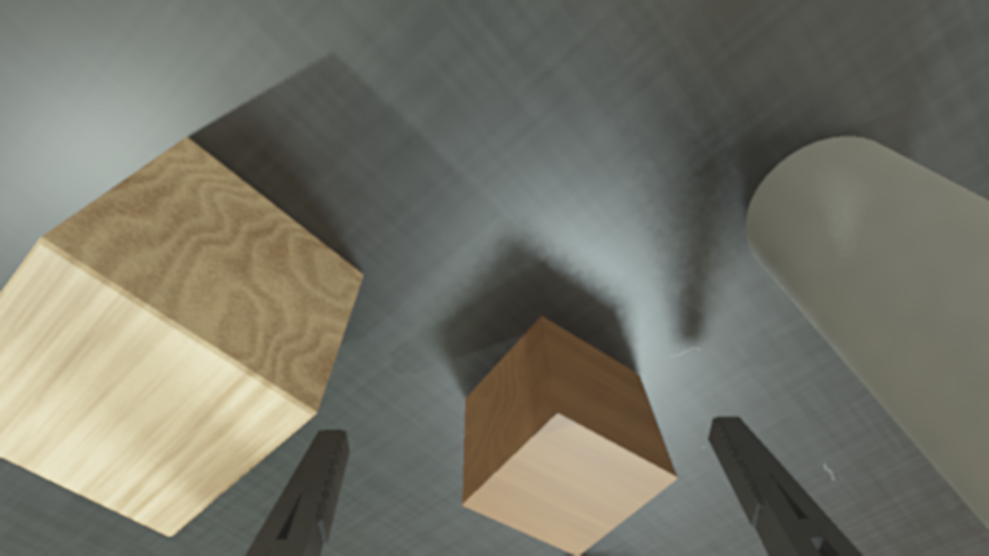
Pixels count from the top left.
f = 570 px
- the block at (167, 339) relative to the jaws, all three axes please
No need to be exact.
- Head 51 millimetres to the left, 42 millimetres up and 24 millimetres back.
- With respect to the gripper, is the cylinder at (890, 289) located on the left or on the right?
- Right, that's it.
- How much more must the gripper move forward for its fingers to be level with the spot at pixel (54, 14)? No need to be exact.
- 16 millimetres in the pointing direction.
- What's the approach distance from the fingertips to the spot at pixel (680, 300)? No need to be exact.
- Around 16 millimetres to go.
